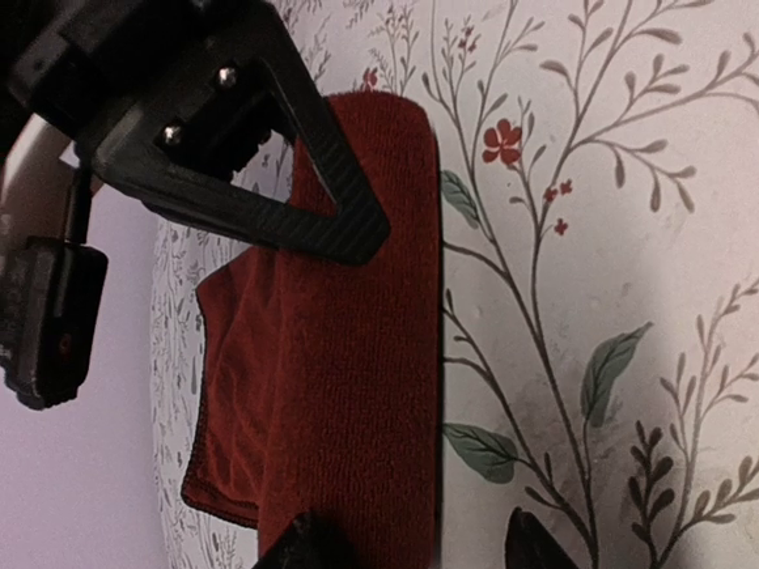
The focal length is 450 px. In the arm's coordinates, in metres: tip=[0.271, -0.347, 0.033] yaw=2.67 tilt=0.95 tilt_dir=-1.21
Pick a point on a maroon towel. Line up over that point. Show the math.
Maroon towel: at (342, 366)
Where the gripper would land: (494, 504)
Gap right in the picture ~ -0.024 m
Gap up in the picture ~ 0.039 m
Picture right, in the arm's axes = (cos(yaw), sin(yaw)) = (cos(2.67), sin(2.67)) = (-0.891, 0.454)
Picture up, in the arm's axes = (-sin(yaw), cos(yaw)) = (-0.454, -0.891)
Move = gap right * picture right + gap up * picture up = -0.024 * (-0.891, 0.454) + 0.039 * (-0.454, -0.891) = (0.004, -0.046) m
Target = tip + move = (0.271, -0.347) + (0.004, -0.046) = (0.275, -0.393) m
Length of the move = sqrt(0.004**2 + (-0.046)**2) = 0.046 m
Lined up to begin with (within 0.02 m)? 0.046 >= 0.02, so no
